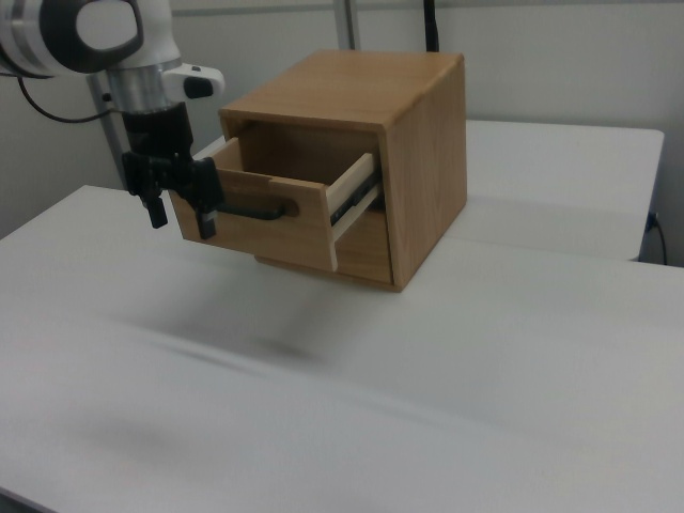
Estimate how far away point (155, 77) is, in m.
0.717
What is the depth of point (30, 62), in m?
0.646
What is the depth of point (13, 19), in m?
0.623
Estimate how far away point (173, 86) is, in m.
0.728
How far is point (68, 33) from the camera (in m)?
0.613
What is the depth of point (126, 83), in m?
0.715
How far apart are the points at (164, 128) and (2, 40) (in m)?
0.181
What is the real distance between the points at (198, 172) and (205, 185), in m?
0.018
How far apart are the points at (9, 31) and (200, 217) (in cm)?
28.1
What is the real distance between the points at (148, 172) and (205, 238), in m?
0.107
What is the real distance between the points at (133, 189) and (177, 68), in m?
0.191
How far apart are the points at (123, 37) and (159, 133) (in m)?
0.122
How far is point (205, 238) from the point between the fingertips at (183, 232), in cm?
5.0
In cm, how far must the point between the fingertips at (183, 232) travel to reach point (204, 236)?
5.1
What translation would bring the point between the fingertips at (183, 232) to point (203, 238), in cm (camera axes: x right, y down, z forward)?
3.4, 0.9, -3.7
